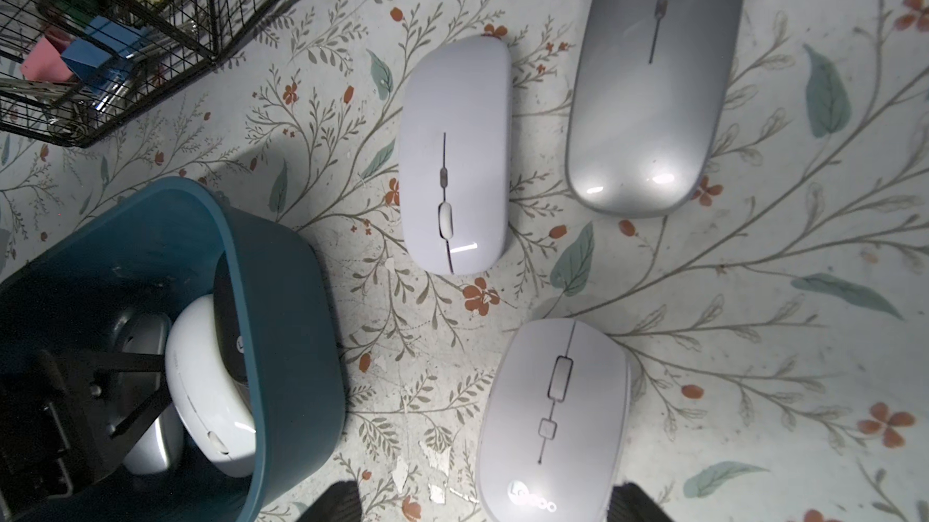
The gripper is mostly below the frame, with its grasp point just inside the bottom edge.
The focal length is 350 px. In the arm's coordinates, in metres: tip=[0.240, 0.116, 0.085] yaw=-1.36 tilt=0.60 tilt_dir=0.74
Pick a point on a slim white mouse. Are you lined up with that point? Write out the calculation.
Slim white mouse: at (557, 412)
Going straight down, the gripper lands at: (533, 438)
Offset right in the picture ≈ 0.009 m
Offset up in the picture ≈ 0.010 m
Picture right, in the arm's axes = (cos(yaw), sin(yaw)) = (cos(-1.36), sin(-1.36)) = (0.209, -0.978)
Picture up, in the arm's axes = (-sin(yaw), cos(yaw)) = (0.978, 0.209)
Move = offset right · picture right + offset up · picture up = 0.009 · (0.209, -0.978) + 0.010 · (0.978, 0.209) = (0.012, -0.007) m
Target = tip + move = (0.240, 0.116) + (0.012, -0.007) = (0.252, 0.109) m
Length of the move = √(0.012² + (-0.007)²) = 0.014 m
Lined up (within 0.02 m)? 0.014 < 0.02, so yes
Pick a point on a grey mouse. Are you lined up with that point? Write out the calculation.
Grey mouse: at (658, 38)
Going straight down, the gripper lands at: (533, 438)
Offset right in the picture ≈ 0.049 m
Offset up in the picture ≈ 0.148 m
Picture right, in the arm's axes = (cos(yaw), sin(yaw)) = (cos(-1.36), sin(-1.36)) = (0.209, -0.978)
Picture up, in the arm's axes = (-sin(yaw), cos(yaw)) = (0.978, 0.209)
Move = offset right · picture right + offset up · picture up = 0.049 · (0.209, -0.978) + 0.148 · (0.978, 0.209) = (0.155, -0.017) m
Target = tip + move = (0.240, 0.116) + (0.155, -0.017) = (0.395, 0.099) m
Length of the move = √(0.155² + (-0.017)²) = 0.156 m
Lined up (within 0.02 m)? 0.156 ≥ 0.02, so no
